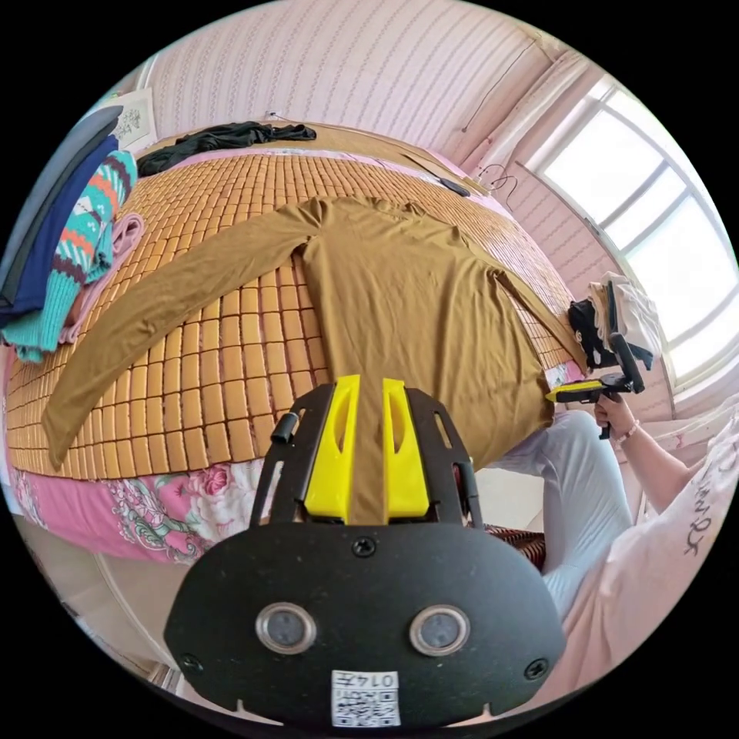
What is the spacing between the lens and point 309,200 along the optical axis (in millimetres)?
352

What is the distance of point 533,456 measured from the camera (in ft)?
1.415

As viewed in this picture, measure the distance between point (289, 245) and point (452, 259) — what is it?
350 mm

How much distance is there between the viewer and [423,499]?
63 millimetres

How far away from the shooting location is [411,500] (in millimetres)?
63

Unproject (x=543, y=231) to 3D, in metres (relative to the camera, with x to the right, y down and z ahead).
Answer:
(1.387, -1.192, 1.193)

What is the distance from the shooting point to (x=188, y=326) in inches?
7.76

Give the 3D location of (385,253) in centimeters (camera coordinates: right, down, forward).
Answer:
(2.1, -22.4, 35.7)

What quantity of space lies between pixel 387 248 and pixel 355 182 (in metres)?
0.322

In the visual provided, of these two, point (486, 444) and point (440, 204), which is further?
point (440, 204)

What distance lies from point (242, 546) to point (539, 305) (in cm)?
79.6

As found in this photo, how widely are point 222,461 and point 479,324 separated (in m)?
0.436

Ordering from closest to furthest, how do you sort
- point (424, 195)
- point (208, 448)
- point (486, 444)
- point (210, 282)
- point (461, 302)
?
point (208, 448) → point (210, 282) → point (486, 444) → point (461, 302) → point (424, 195)

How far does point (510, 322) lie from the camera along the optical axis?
0.415m

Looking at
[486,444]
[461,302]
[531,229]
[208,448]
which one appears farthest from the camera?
[531,229]

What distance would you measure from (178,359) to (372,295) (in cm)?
26.7

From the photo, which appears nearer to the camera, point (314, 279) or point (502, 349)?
point (314, 279)

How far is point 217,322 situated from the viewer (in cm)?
21.1

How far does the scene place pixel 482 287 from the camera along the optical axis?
0.426m

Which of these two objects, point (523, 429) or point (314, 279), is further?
point (523, 429)

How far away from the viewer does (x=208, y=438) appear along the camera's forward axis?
0.170m

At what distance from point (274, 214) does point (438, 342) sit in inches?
14.77

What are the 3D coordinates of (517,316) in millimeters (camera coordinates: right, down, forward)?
(346, -145, 441)
